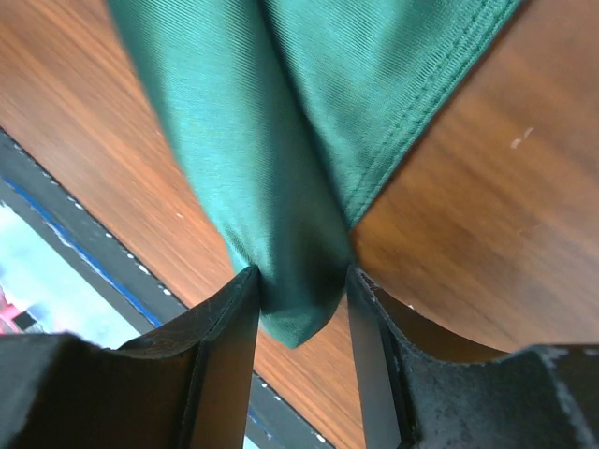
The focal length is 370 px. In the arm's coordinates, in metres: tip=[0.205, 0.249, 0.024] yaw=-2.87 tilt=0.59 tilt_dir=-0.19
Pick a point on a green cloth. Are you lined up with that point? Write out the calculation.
Green cloth: pixel (292, 103)
Where the gripper would land: (303, 274)
Gap right in the picture ≈ -0.007 m
Gap up in the picture ≈ 0.066 m
Picture right, in the arm's axes = (cos(yaw), sin(yaw)) = (cos(-2.87), sin(-2.87)) = (-0.963, -0.268)
Picture up, in the arm's axes = (-sin(yaw), cos(yaw)) = (0.268, -0.963)
Move = gap right · picture right + gap up · picture up = -0.007 · (-0.963, -0.268) + 0.066 · (0.268, -0.963) = (0.024, -0.062) m
New position = tip + move = (0.205, 0.249) + (0.024, -0.062) = (0.229, 0.187) m
Distance to move = √(0.024² + (-0.062)²) = 0.066 m
Lined up (within 0.02 m)? 0.066 ≥ 0.02, so no
